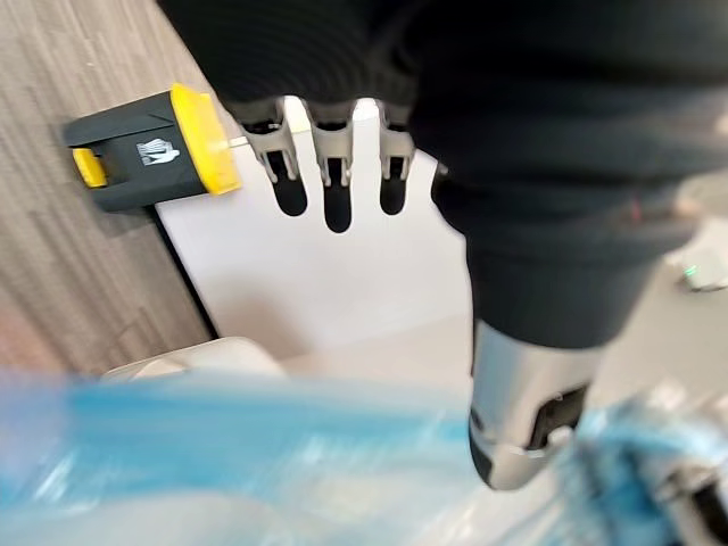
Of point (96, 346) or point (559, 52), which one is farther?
point (96, 346)

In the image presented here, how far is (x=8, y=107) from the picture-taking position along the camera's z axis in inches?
28.71

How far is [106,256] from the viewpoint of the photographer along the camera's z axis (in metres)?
0.913

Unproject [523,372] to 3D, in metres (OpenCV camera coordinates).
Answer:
(0.029, 0.018, 0.068)

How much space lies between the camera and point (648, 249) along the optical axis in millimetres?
52

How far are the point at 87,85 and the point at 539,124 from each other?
4.474 ft

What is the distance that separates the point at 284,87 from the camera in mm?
66

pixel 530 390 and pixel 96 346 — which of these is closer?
pixel 530 390

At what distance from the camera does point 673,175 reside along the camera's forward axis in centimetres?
4.8

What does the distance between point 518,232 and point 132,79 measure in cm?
161.9

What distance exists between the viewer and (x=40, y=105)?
80.8 cm

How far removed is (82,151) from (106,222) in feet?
0.589

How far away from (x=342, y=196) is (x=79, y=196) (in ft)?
3.344

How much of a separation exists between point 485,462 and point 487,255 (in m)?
0.058

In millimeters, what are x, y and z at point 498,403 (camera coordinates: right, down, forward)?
(27, 26, 75)

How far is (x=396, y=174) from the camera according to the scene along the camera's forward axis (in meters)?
0.156

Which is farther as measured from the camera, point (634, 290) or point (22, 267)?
point (22, 267)

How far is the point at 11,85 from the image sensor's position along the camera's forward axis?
746mm

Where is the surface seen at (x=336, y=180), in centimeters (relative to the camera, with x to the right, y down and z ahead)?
(-1.8, -4.8, 16.4)

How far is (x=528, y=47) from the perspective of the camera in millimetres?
42

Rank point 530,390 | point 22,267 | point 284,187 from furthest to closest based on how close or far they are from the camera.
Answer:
1. point 22,267
2. point 284,187
3. point 530,390

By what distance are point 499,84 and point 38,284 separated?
3.275ft

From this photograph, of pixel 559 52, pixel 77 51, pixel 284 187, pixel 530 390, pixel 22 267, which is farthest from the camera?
pixel 77 51
